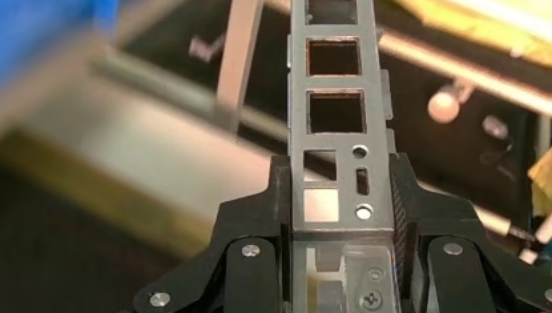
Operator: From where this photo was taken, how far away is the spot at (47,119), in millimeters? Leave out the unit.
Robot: 599
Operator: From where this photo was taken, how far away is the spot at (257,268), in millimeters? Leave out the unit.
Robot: 117
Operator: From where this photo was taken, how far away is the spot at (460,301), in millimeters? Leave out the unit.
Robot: 103
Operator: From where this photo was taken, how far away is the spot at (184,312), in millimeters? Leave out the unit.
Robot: 108
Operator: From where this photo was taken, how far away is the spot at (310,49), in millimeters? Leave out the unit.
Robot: 194
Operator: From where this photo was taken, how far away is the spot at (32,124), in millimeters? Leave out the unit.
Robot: 586
